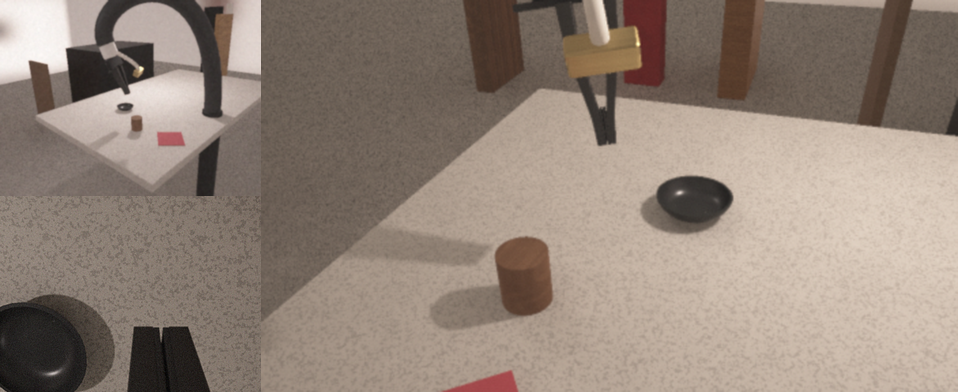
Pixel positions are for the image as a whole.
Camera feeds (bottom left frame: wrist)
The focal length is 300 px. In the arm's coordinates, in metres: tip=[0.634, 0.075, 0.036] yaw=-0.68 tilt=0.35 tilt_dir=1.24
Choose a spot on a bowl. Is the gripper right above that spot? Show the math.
Bowl: pixel (32, 352)
Where the gripper would land: (163, 272)
Error right in the image ≈ -0.102 m
Error up in the image ≈ -0.067 m
Image right, in the arm's axes = (cos(yaw), sin(yaw)) = (cos(-0.68), sin(-0.68)) = (0.778, -0.629)
Image up, in the arm's axes = (-sin(yaw), cos(yaw)) = (0.629, 0.778)
Move = error right × image right + error up × image up = -0.102 × (0.778, -0.629) + (-0.067) × (0.629, 0.778) = (-0.121, 0.012) m
Goal = tip + move = (0.634, 0.075) + (-0.121, 0.012) = (0.513, 0.087) m
Distance to move = √((-0.121)² + 0.012²) = 0.122 m
Lined up (within 0.02 m)? 0.122 ≥ 0.02, so no
